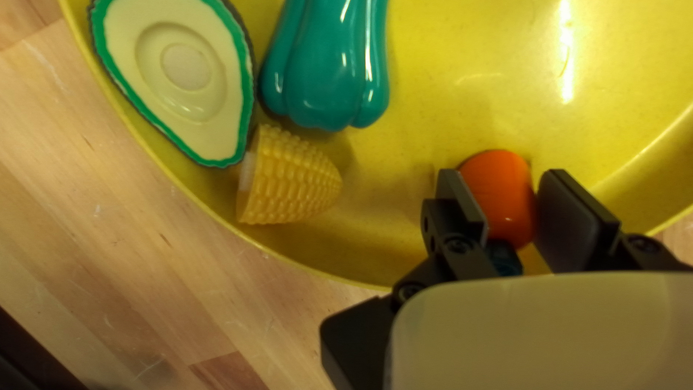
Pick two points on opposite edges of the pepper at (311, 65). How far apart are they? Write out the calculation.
Physical size ~ 4.2 cm
Edge pixels: (263, 65), (386, 65)
Apparent size = 386 - 263 = 123 px
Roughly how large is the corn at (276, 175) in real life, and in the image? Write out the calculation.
Physical size ~ 4.0 cm
Edge pixels: (239, 172), (342, 182)
Apparent size = sqrt((342 - 239)**2 + (182 - 172)**2) = 103 px
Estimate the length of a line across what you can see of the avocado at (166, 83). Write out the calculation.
Physical size ~ 4.4 cm
Edge pixels: (117, 83), (252, 83)
Apparent size = 252 - 117 = 135 px
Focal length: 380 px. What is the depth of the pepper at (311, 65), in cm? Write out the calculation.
Distance from the camera = focal length * physical size / apparent size = 380 * 4.2 / 123 = 13.0 cm
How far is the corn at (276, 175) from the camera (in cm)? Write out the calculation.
Distance from the camera = focal length * physical size / apparent size = 380 * 4.0 / 103 = 14.8 cm
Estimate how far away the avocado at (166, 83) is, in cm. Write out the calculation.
Distance from the camera = focal length * physical size / apparent size = 380 * 4.4 / 135 = 12.4 cm
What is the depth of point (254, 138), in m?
0.138
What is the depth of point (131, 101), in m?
0.129
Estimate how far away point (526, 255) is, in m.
0.166
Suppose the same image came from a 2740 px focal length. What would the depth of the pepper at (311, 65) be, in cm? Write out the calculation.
Distance from the camera = focal length * physical size / apparent size = 2740 * 4.2 / 123 = 93.6 cm
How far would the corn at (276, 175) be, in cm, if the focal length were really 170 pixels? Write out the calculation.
Distance from the camera = focal length * physical size / apparent size = 170 * 4.0 / 103 = 6.6 cm
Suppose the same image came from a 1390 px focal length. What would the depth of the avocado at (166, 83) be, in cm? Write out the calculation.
Distance from the camera = focal length * physical size / apparent size = 1390 * 4.4 / 135 = 45.3 cm
